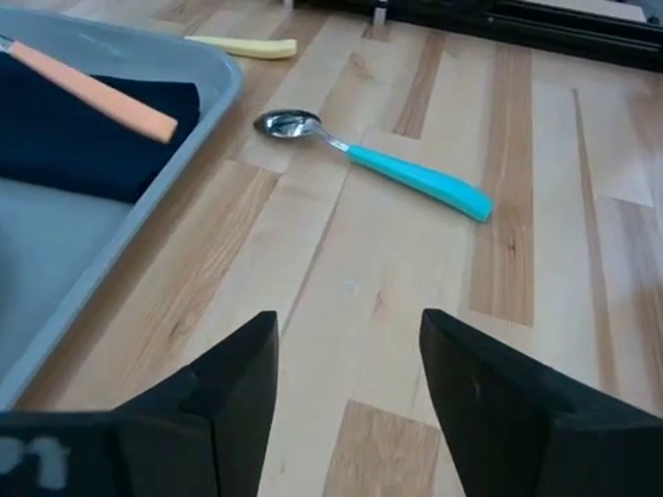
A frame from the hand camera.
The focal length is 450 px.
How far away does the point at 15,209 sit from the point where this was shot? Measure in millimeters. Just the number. 275
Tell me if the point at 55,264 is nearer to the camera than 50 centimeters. yes
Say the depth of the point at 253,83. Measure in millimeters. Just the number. 401
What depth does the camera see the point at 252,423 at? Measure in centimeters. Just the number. 8
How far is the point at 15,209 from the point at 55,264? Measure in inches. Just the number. 2
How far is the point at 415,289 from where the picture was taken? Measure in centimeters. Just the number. 27
